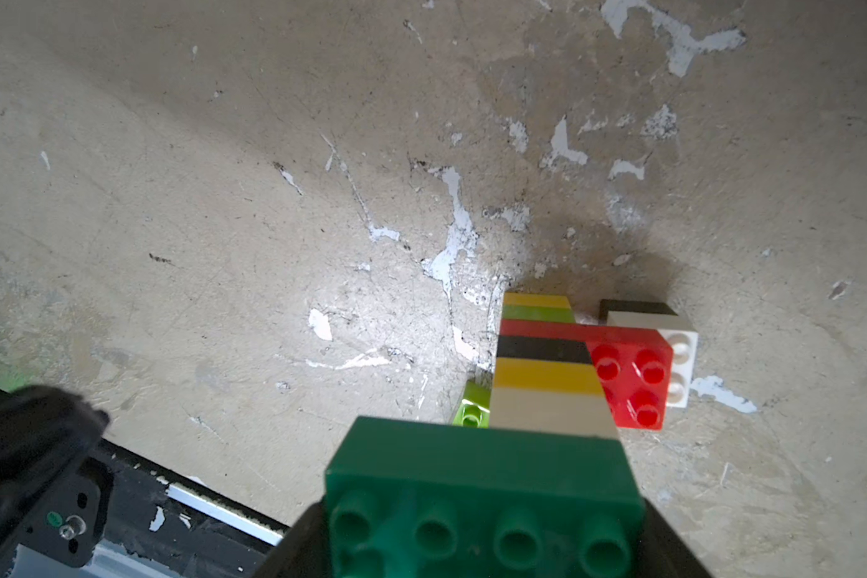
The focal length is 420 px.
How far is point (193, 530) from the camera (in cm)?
26.6
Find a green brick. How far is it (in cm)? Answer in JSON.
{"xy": [491, 525], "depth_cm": 8.1}
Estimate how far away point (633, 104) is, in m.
0.19
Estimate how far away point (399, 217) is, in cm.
20.9
